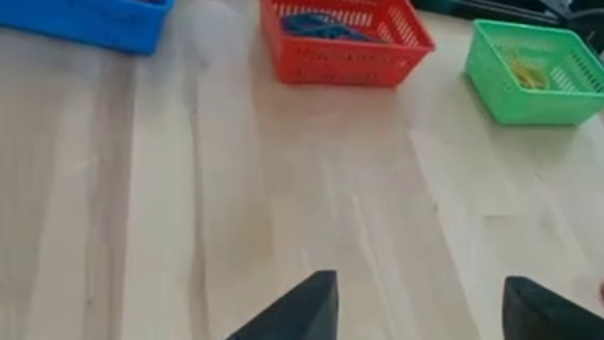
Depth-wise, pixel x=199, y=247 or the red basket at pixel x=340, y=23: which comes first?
Pixel x=199, y=247
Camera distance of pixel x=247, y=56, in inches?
Approximately 19.4 inches
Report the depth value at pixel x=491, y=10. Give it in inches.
Approximately 25.9 inches
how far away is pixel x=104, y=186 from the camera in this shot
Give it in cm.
Approximately 36.8 centimeters
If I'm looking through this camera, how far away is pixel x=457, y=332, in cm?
Approximately 35.2 centimeters
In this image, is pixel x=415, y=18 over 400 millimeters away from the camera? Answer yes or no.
Yes
